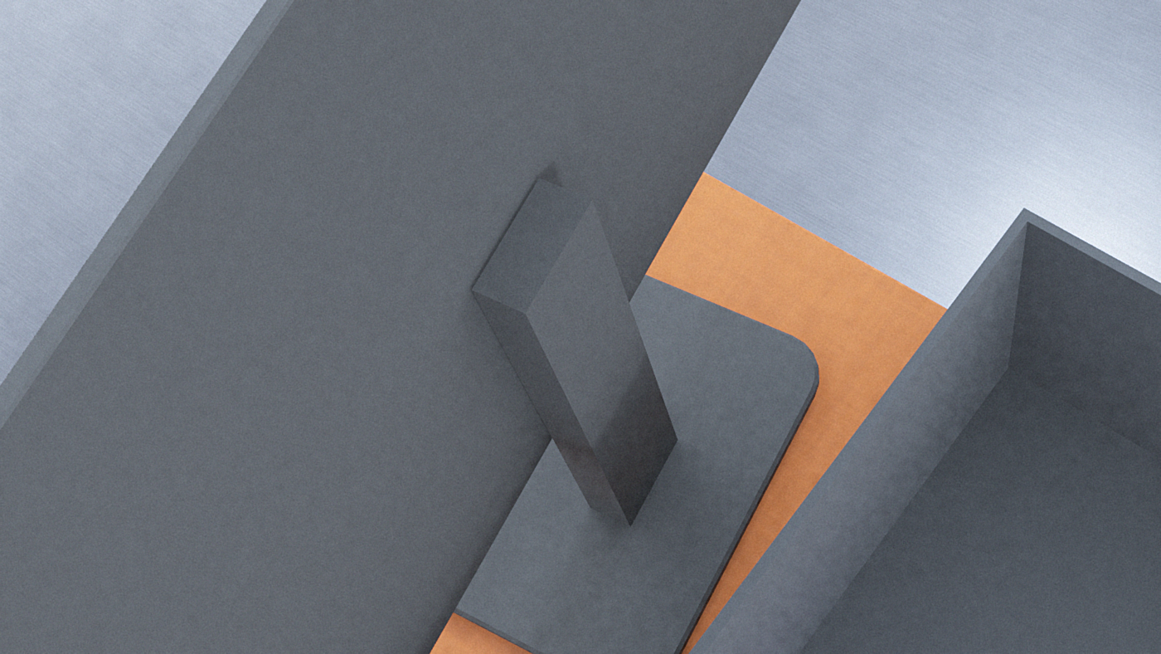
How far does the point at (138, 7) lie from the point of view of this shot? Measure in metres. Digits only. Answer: 2.056
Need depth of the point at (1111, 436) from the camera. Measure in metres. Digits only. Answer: 0.864
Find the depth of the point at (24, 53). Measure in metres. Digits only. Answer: 2.058
